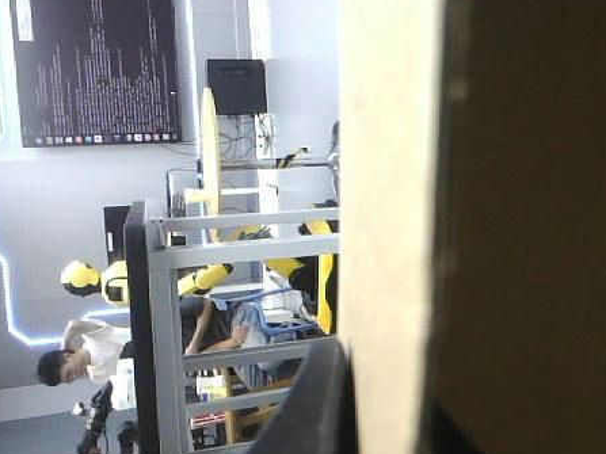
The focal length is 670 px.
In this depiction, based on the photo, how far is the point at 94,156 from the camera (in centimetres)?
439.8

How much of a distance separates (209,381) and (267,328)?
0.344 metres

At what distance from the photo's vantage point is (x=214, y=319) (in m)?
3.219

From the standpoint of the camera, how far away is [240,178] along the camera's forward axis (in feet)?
13.881

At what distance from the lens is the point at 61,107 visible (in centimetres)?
433.6

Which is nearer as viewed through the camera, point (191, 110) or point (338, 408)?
point (338, 408)

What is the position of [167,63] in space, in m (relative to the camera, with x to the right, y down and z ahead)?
(-0.876, -1.069, 4.421)

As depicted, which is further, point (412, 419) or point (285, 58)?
point (285, 58)

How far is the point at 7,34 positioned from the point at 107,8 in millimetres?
610

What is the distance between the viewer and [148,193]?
4.479 m

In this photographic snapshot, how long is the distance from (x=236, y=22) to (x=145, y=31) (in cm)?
58.5

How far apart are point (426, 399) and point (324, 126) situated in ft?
11.447

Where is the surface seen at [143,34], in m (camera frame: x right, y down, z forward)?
(-1.020, -1.238, 4.378)

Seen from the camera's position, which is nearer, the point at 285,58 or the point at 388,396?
the point at 388,396

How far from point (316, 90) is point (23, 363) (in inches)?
101.98

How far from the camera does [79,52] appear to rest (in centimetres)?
432.1

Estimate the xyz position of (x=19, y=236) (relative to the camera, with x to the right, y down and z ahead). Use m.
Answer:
(-1.760, 0.057, 4.359)

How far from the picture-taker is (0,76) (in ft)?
14.013

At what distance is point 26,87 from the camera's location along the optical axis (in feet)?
14.087

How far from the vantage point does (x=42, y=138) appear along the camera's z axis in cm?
433.4

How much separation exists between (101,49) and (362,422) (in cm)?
458.0
